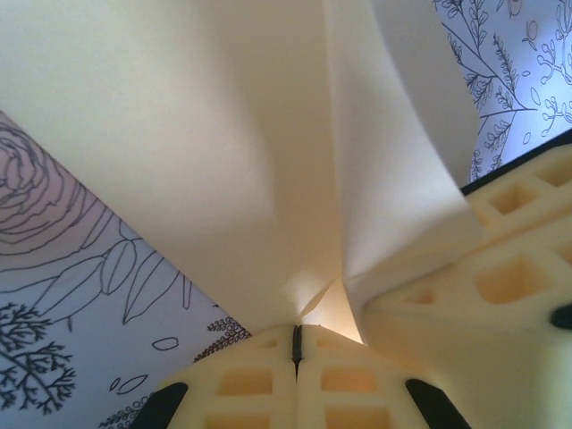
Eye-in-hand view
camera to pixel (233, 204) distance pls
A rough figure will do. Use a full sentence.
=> The z-distance from the camera to pixel (233, 204) is 8 cm.
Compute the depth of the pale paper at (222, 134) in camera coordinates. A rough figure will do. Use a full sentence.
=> The z-distance from the camera to the pale paper at (222, 134) is 7 cm.
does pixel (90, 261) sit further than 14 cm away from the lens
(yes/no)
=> No
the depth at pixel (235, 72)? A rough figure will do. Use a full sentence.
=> Along the camera's viewing axis, pixel (235, 72) is 7 cm out.
